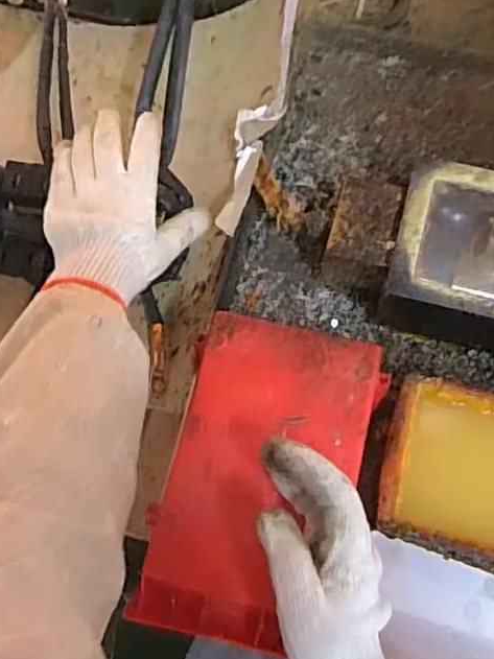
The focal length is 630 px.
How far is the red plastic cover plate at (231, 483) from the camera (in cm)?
46.7
